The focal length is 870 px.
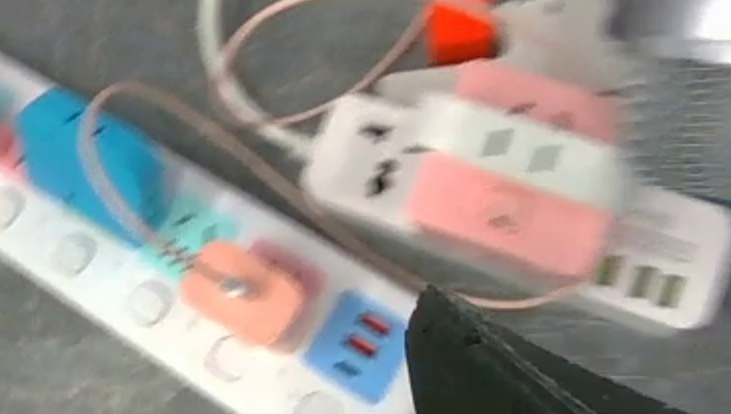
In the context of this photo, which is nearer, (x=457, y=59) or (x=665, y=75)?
(x=665, y=75)

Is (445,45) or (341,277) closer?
(341,277)

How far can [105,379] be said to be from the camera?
1.247 feet

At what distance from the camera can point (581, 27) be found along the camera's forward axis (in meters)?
0.386

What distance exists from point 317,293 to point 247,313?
0.049 metres

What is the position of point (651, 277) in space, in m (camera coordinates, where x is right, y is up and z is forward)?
(0.103, -0.026, 0.346)

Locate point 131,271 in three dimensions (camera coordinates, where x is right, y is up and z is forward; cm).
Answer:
(-10.0, -2.7, 35.9)

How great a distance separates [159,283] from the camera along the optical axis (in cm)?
35.7

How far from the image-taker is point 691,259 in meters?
0.346

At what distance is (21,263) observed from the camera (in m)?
0.364

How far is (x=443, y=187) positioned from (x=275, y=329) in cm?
7.6

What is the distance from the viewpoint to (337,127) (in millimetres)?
368

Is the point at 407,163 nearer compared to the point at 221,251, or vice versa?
the point at 221,251

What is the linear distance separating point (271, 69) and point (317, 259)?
0.104 m

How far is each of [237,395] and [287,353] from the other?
2.7 cm

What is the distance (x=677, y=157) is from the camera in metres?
0.214

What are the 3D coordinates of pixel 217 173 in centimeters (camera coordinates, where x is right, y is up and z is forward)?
(-6.9, 1.6, 39.9)

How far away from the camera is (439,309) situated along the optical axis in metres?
0.136

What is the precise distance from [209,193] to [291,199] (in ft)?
0.139

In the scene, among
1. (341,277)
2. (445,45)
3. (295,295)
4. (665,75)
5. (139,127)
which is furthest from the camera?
(139,127)

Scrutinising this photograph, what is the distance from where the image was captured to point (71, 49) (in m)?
0.419

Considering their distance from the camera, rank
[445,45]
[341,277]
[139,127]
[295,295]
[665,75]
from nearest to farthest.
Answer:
1. [665,75]
2. [295,295]
3. [341,277]
4. [445,45]
5. [139,127]

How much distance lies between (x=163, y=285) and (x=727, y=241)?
0.705 feet
